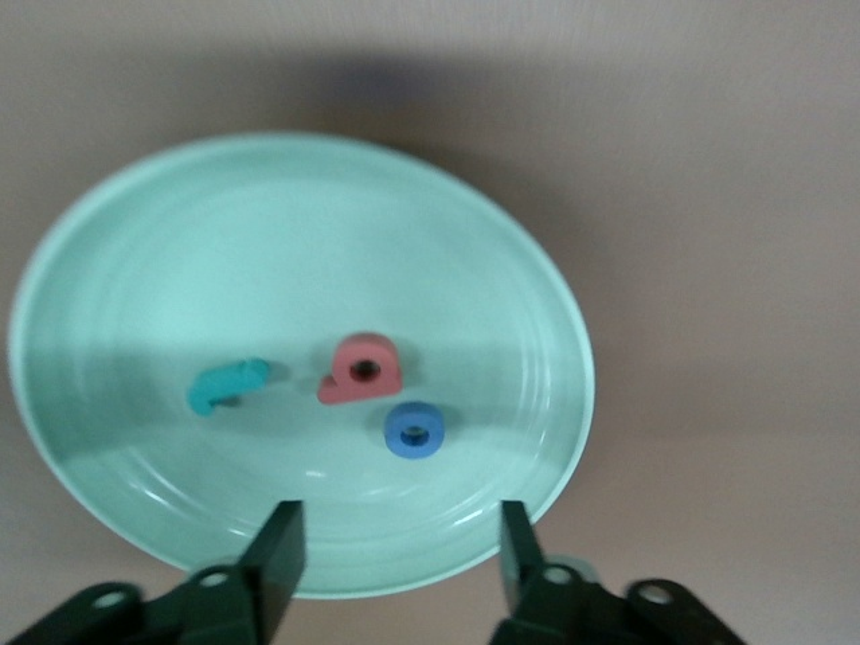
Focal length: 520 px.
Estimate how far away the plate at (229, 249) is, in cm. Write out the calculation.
True size ≈ 19.0 cm
Edge pixels: (18, 294), (588, 430)
Size in the image = √((588 - 18)² + (430 - 294)²) = 586 px
Distance from the camera = focal length · true size / size in the image = 520 · 19.0 / 586 = 16.9 cm
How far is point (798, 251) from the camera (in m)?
0.19
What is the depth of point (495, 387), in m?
0.20
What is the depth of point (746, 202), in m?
0.18
